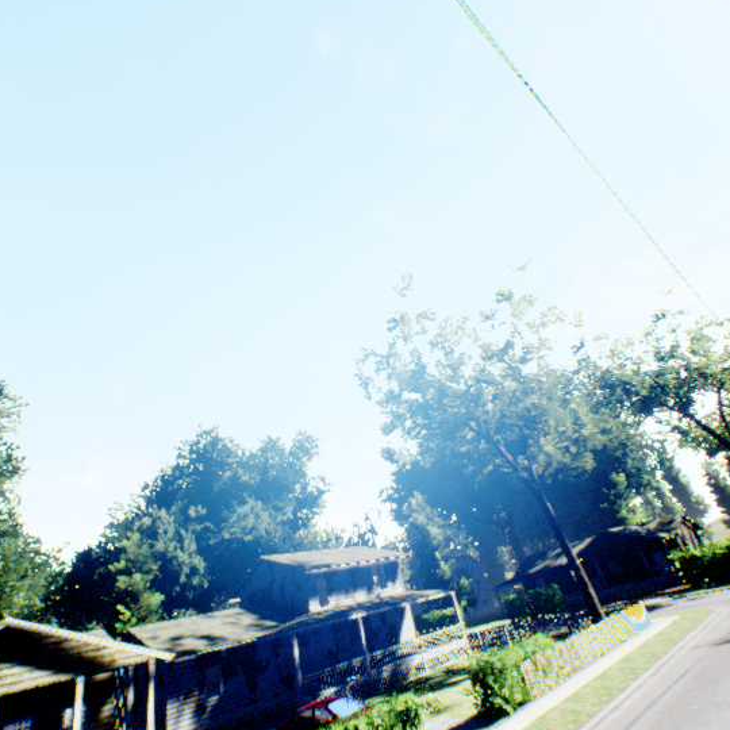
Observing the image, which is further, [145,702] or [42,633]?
[145,702]

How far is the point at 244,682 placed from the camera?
25571mm

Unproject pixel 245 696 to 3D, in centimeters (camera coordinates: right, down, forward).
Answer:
(-714, 1997, 2521)

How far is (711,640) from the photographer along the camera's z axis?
18.6 metres

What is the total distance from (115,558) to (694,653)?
4757 centimetres

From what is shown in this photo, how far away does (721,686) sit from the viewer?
1291 centimetres

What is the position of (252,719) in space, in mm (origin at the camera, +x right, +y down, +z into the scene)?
(-7310, 23154, 27314)

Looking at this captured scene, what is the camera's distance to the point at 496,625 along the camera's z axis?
48.0 m

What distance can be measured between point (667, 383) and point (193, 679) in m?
54.6

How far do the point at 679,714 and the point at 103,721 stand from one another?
2258 cm

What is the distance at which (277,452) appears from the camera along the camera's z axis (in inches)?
2275

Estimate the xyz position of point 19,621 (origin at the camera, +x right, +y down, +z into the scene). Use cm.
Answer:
(-1216, 913, 1490)

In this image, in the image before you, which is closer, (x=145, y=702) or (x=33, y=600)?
(x=145, y=702)

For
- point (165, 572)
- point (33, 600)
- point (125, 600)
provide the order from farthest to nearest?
point (33, 600) → point (165, 572) → point (125, 600)

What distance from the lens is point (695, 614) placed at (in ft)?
81.5

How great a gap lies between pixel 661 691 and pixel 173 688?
920 inches

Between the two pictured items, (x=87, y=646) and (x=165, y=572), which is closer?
(x=87, y=646)

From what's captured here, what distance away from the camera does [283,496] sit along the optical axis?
50159mm

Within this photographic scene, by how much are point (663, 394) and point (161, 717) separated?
2165 inches

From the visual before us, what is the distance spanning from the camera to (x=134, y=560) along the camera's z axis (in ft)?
128

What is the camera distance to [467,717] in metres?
16.2

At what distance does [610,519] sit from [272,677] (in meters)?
62.8

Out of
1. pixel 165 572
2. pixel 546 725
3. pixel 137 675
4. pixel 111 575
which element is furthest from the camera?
pixel 111 575
